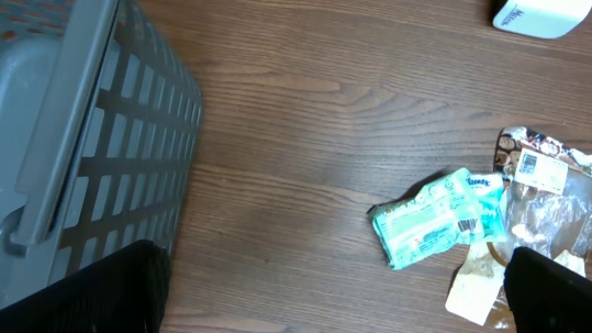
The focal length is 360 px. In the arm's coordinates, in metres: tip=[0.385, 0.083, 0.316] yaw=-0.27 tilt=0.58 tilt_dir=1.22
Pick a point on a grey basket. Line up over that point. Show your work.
Grey basket: pixel (92, 95)
Going straight down, the gripper lands at: (319, 197)
Error right in the picture ≈ -0.103 m
Error up in the picture ≈ 0.059 m
Picture right, in the arm's axes = (cos(yaw), sin(yaw)) = (cos(-0.27), sin(-0.27)) = (0.964, -0.267)
Picture up, in the arm's axes = (-sin(yaw), cos(yaw)) = (0.267, 0.964)
Move = error right × picture right + error up × picture up = -0.103 × (0.964, -0.267) + 0.059 × (0.267, 0.964) = (-0.084, 0.084) m
New position = tip + move = (0.385, 0.083) + (-0.084, 0.084) = (0.301, 0.167) m
Distance to move = √((-0.084)² + 0.084²) = 0.119 m
Already lined up (within 0.02 m)? 0.119 ≥ 0.02, so no
